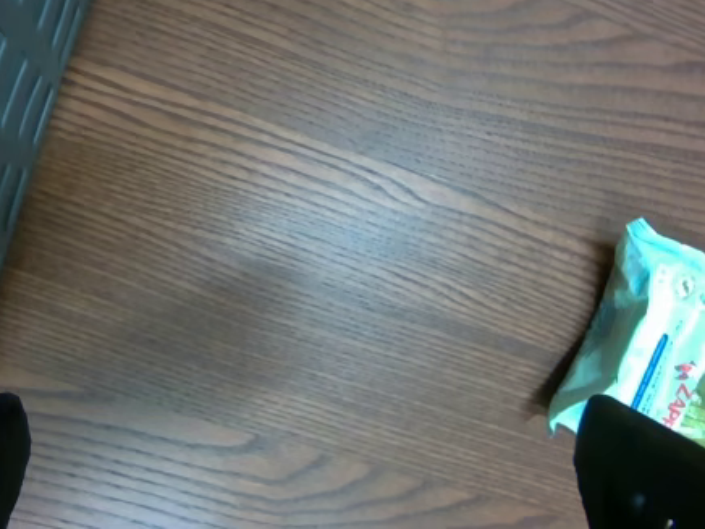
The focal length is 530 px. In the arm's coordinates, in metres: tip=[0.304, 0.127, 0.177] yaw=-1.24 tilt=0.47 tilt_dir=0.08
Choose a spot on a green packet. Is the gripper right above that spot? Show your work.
Green packet: at (673, 292)
Spot straight below the gripper: (248, 302)
Gap right in the image ≈ 0.221 m
Gap up in the image ≈ 0.007 m
Image right, in the arm's axes = (cos(yaw), sin(yaw)) = (cos(-1.24), sin(-1.24)) = (0.325, -0.946)
Image up, in the arm's axes = (-sin(yaw), cos(yaw)) = (0.946, 0.325)
Move = gap right × image right + gap up × image up = 0.221 × (0.325, -0.946) + 0.007 × (0.946, 0.325) = (0.078, -0.207) m
New position = tip + move = (0.304, 0.127) + (0.078, -0.207) = (0.382, -0.080) m
Length of the move = √(0.078² + (-0.207)²) = 0.221 m
Lined up (within 0.02 m)? 0.221 ≥ 0.02, so no
